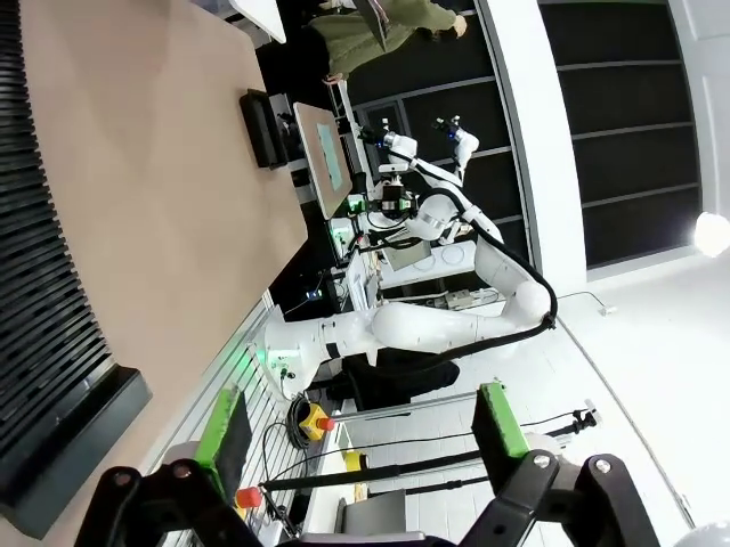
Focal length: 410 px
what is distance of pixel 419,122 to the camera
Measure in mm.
4499 mm
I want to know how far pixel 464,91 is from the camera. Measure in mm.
4320 mm
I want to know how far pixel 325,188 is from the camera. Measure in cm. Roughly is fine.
204 cm
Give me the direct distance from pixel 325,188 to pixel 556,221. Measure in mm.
3636 mm
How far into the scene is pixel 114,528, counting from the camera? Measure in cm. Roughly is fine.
7 cm
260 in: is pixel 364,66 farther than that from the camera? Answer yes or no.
no
